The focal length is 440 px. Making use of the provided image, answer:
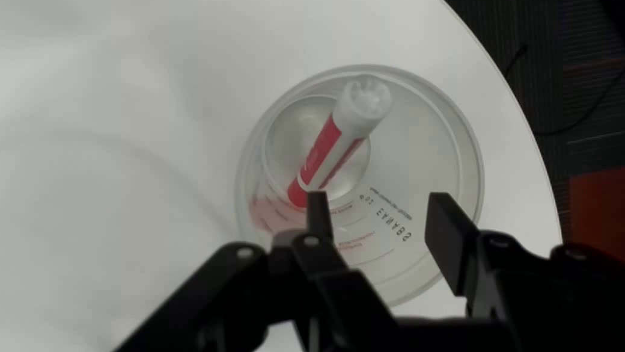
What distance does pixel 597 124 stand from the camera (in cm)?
111.0

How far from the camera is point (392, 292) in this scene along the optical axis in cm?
17.5

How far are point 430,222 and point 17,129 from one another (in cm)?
22.7

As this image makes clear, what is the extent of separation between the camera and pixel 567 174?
1.125 metres

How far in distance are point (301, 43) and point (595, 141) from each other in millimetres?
1117

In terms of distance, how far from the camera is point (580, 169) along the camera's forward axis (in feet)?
3.702

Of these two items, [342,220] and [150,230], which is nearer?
[342,220]

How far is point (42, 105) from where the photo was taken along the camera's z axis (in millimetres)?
241

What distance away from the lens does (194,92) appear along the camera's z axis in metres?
0.252

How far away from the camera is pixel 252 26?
249 mm

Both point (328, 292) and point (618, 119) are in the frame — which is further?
point (618, 119)

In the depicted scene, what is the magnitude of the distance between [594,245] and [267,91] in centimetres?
121.3

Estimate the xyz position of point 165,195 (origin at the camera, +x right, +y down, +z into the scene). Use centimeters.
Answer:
(-8.8, 1.2, 26.2)

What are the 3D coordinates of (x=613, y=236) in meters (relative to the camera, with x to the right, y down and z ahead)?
(0.782, 0.156, 1.181)

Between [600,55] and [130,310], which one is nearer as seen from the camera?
[130,310]

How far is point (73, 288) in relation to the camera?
265mm

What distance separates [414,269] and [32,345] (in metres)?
0.242
